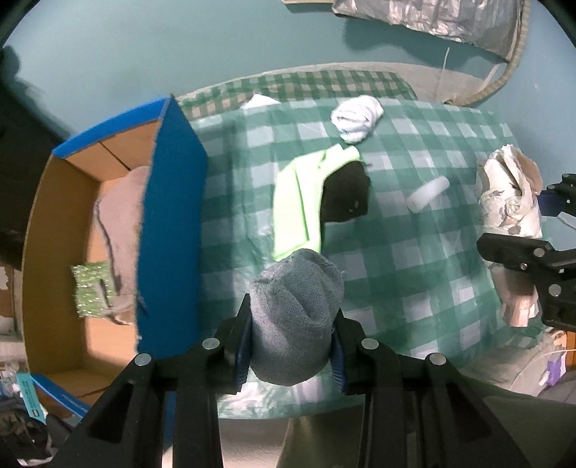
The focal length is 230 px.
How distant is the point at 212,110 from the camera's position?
29.01 inches

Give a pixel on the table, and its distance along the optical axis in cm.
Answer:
(422, 273), 22.4 cm

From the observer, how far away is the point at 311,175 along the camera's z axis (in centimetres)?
23.3

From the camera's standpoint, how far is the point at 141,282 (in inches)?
4.97

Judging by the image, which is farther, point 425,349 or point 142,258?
point 425,349

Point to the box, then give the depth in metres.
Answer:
(169,227), 0.176 metres

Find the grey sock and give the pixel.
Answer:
(296,318)

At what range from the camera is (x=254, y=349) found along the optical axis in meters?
0.087

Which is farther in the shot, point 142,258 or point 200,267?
point 200,267

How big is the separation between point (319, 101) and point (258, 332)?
321mm

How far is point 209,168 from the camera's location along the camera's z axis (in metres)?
0.273

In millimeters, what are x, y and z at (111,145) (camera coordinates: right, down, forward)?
(-223, -113, 212)

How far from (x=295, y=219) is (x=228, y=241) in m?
0.076

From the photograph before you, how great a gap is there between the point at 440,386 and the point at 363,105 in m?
0.280

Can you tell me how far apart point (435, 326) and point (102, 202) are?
1.492 feet

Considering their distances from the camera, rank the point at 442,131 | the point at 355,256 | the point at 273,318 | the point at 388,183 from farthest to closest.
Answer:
1. the point at 442,131
2. the point at 388,183
3. the point at 355,256
4. the point at 273,318

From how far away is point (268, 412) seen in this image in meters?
0.189

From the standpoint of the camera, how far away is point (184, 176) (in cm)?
20.7

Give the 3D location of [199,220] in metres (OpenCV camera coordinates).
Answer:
(-0.100, -0.016, 0.247)

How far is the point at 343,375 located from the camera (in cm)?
6.9
